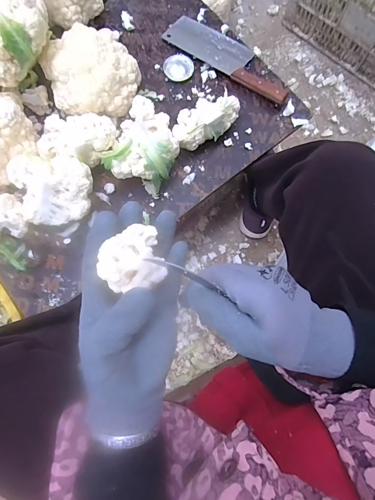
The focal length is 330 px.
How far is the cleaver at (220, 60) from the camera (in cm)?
72.8
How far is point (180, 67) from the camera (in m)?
0.727
